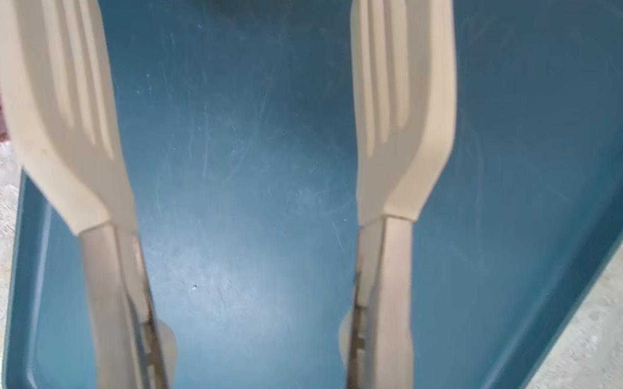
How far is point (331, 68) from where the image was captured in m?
0.150

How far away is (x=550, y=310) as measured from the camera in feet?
0.614

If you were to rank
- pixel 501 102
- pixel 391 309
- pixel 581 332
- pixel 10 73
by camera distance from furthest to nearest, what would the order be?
pixel 581 332 → pixel 501 102 → pixel 391 309 → pixel 10 73

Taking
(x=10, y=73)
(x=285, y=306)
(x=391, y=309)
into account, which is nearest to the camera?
(x=10, y=73)

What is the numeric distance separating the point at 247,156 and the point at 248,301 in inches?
2.88

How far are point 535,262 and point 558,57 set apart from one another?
0.087 metres

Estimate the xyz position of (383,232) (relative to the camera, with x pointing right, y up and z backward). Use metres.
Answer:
(0.014, -0.008, -0.075)

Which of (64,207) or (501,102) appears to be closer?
(64,207)

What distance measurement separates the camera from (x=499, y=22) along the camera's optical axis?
151mm

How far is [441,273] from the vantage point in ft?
0.593

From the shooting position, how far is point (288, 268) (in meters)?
0.174

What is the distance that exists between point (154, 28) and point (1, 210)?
0.422 feet

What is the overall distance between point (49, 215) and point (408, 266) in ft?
0.591

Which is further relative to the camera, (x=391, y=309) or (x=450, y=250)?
(x=450, y=250)

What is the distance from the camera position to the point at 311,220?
0.552 ft

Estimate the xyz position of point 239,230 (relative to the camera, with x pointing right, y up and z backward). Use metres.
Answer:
(-0.037, -0.018, -0.167)

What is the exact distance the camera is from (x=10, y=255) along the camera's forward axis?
169mm

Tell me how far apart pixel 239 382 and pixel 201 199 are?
105 mm

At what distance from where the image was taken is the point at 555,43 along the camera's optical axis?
0.509ft

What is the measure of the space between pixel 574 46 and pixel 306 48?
0.355ft

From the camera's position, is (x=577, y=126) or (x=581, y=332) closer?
(x=577, y=126)

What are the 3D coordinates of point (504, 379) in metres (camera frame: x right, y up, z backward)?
(0.100, -0.092, -0.198)

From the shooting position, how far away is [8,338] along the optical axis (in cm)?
16.7
